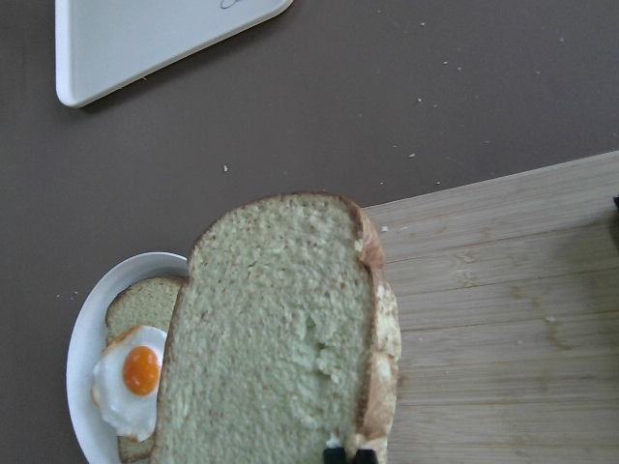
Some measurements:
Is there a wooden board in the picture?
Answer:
Yes, there is a light wooden board on the right side.
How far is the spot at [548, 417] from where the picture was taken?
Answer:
23.2cm
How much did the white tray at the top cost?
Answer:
I can't tell the tray's price from the photo.
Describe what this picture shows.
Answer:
A slice of bread is seen up close above a dark surface and a wooden board, with a white dish holding more bread and a fried egg beside it and part of a white tray at the top.
